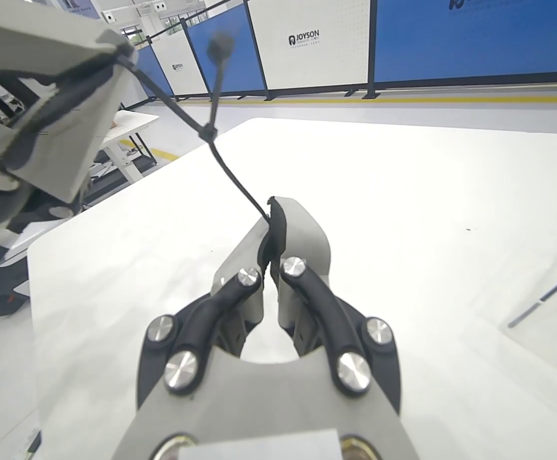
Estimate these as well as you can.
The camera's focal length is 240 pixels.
what is distance of the point at (361, 188) to the camera
Give it in cm. Leave out the unit.
29.9
what is distance of the point at (171, 267) to the camera
Give it in cm. Leave out the unit.
27.6
what is distance of the point at (175, 190) to the camera
Give it in cm. Leave out the unit.
41.2
what is distance of the point at (241, 15) to the camera
Give it in cm. Leave out the unit.
223.8
what is distance of the point at (299, 62) to the camera
Give it in cm. Leave out the unit.
226.2
